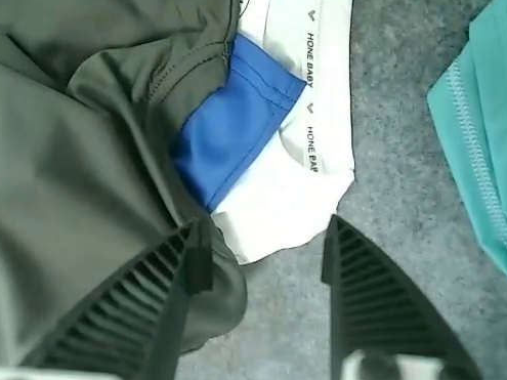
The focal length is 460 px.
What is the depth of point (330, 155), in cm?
24.8
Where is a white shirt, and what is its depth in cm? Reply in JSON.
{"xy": [306, 60], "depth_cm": 24.2}
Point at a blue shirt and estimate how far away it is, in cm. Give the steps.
Location: (235, 126)
Opposite edges: (187, 184), (272, 58)
Size in the image = sqrt((272 - 187)**2 + (184 - 58)**2) = 152 px
Real size ~ 8.0 cm
Depth = focal length * real size / size in the image = 460 * 8.0 / 152 = 24.2 cm
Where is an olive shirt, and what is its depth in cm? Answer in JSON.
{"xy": [36, 133], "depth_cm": 21.1}
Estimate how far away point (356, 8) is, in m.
0.243
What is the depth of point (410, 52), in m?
0.240
